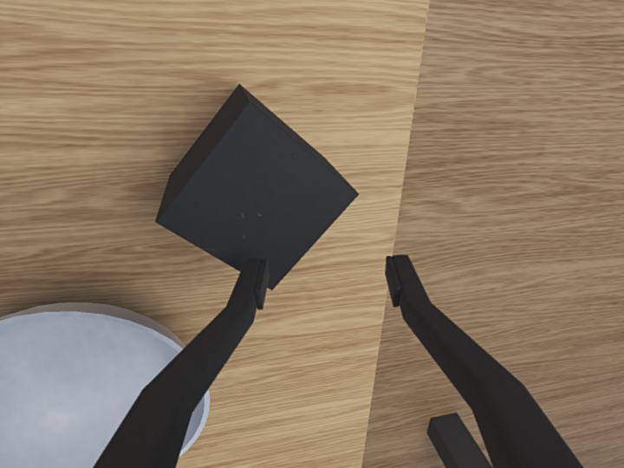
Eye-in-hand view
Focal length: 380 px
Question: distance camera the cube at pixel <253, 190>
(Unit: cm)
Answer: About 15.6 cm.

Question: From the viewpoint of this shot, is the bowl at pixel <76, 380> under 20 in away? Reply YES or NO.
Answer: YES

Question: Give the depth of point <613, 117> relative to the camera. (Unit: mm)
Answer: The camera is 1321 mm from point <613, 117>.

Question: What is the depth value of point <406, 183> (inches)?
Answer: It's about 49.2 in away.

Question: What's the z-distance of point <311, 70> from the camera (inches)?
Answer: About 7.8 in from the camera.

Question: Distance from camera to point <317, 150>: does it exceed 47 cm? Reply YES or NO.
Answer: NO

